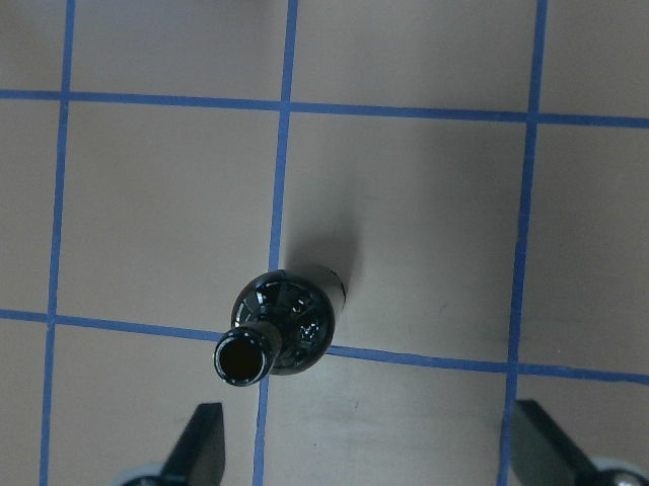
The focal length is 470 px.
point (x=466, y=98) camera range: 452 millimetres
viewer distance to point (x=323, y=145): 467 millimetres
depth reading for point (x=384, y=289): 464 millimetres
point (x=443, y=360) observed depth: 459 millimetres
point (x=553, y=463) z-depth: 118 millimetres
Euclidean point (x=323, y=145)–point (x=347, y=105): 45 millimetres
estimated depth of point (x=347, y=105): 464 millimetres
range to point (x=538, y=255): 448 millimetres
